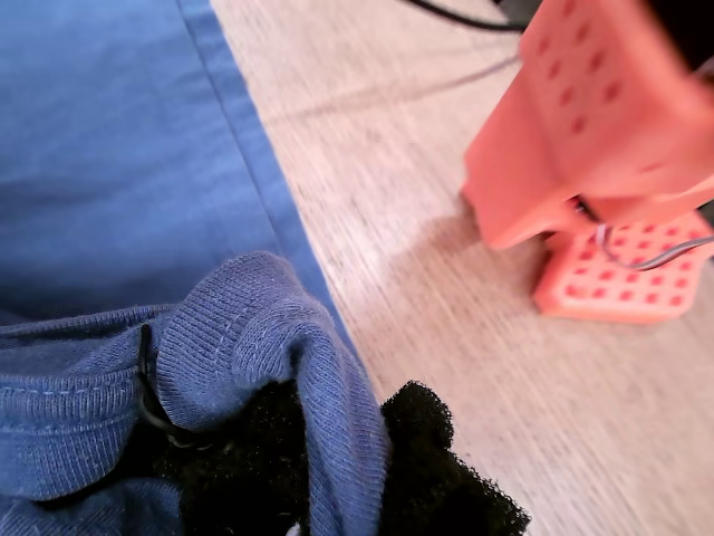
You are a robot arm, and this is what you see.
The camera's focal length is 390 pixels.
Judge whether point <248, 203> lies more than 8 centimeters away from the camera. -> yes
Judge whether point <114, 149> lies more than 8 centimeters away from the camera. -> yes
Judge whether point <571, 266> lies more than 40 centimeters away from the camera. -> no
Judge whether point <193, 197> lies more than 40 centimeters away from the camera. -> no
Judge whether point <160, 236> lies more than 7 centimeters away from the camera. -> yes
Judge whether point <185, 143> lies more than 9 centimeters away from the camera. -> yes
